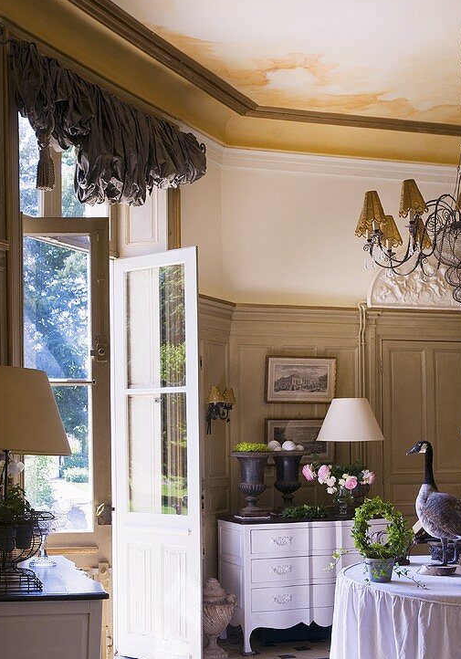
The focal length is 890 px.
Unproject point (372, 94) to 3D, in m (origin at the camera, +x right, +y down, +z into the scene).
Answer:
(1.03, -1.69, 6.48)

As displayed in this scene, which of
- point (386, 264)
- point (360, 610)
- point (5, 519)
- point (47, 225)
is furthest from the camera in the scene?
point (386, 264)

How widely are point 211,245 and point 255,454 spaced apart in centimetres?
161

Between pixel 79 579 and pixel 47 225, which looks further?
pixel 47 225

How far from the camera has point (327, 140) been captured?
714 cm

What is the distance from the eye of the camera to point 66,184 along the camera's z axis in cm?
580

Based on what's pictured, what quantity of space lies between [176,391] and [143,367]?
1.19 feet

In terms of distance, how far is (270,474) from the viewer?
6.63 metres

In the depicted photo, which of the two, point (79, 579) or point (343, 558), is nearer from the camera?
point (79, 579)

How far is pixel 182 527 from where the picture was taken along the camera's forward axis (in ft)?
18.4

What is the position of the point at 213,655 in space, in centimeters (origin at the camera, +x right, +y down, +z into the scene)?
(-12, 217, 577)

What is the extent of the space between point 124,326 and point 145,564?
62.9 inches

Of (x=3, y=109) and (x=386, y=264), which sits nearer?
(x=3, y=109)

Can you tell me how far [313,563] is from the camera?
609 centimetres

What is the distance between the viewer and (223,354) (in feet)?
21.8

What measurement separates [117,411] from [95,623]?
283 centimetres

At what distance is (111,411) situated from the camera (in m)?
6.07

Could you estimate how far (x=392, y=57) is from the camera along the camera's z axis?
587 cm

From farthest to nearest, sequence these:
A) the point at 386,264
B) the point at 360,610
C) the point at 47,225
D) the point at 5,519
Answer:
the point at 386,264, the point at 47,225, the point at 360,610, the point at 5,519

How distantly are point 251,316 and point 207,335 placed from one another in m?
0.54

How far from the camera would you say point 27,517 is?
133 inches

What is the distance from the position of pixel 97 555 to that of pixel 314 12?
339cm

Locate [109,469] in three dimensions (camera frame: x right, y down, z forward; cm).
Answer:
(-72, 84, 527)
